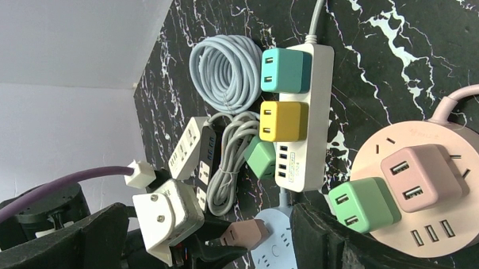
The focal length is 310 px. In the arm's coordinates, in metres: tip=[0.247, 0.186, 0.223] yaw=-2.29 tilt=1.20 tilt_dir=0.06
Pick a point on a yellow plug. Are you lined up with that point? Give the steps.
Yellow plug: pixel (284, 119)
Spot straight below the gripper: (435, 175)
Offset right in the picture ≈ -0.110 m
Offset up in the picture ≈ 0.046 m
Picture right, in the arm's axes = (cos(yaw), sin(yaw)) = (cos(-2.29), sin(-2.29)) = (-0.659, -0.752)
Picture up, in the arm's axes = (-sin(yaw), cos(yaw)) = (0.752, -0.659)
Move = offset right * picture right + offset up * picture up = -0.110 * (-0.659, -0.752) + 0.046 * (0.752, -0.659) = (0.107, 0.052) m
Target = tip + move = (0.247, 0.186) + (0.107, 0.052) = (0.354, 0.238) m
Distance to move = sqrt(0.107^2 + 0.052^2) = 0.119 m
Lined up (within 0.02 m)? 0.119 >= 0.02, so no
